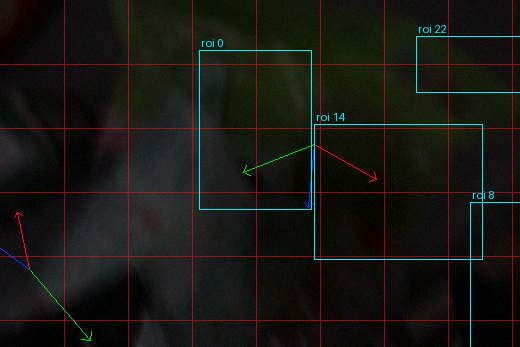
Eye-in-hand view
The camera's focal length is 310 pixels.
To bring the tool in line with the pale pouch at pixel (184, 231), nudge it left.
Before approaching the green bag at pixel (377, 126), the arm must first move 2.6 cm to the right and 4.1 cm up.
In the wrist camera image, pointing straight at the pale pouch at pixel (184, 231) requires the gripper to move up.
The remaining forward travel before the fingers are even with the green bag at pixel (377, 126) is 2.8 cm.
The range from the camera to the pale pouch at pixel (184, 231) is 9.1 cm.
